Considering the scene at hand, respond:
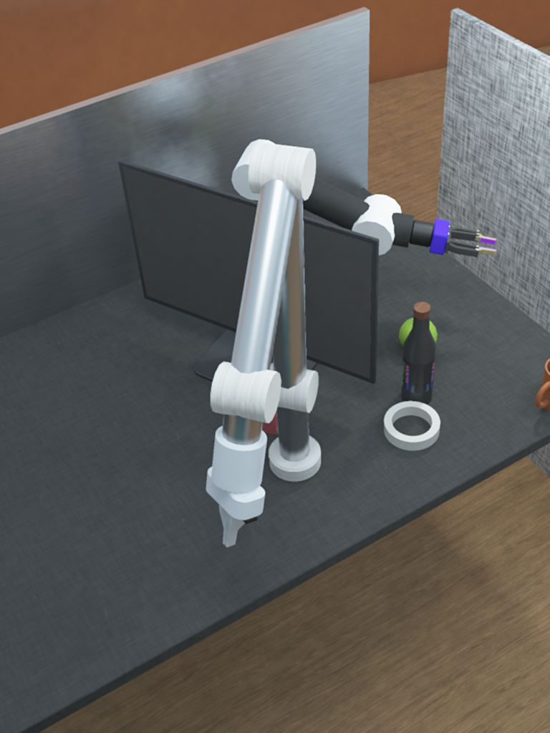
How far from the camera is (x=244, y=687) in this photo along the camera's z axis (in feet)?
7.718

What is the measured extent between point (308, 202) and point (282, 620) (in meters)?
1.100

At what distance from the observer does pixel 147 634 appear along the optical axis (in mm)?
1588

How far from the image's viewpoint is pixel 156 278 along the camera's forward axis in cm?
201.3

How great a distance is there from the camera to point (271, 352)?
1.372m

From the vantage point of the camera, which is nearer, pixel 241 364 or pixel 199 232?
pixel 241 364

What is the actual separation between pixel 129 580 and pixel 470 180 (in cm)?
140.3

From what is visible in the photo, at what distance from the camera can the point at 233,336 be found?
2078 millimetres

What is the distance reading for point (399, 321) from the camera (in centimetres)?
209.8

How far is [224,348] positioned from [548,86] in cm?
90.1

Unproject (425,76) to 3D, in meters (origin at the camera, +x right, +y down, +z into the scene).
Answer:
(0.678, -1.303, 4.432)

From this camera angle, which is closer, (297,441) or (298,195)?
(298,195)

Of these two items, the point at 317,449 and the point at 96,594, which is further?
the point at 317,449

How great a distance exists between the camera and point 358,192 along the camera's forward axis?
2448mm

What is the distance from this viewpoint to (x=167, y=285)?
2006 millimetres

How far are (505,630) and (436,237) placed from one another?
1065mm

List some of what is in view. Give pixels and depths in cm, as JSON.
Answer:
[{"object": "mug", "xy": [545, 390], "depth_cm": 183.0}]

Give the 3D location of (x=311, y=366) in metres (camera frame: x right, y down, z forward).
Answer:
(0.075, -0.001, 1.999)
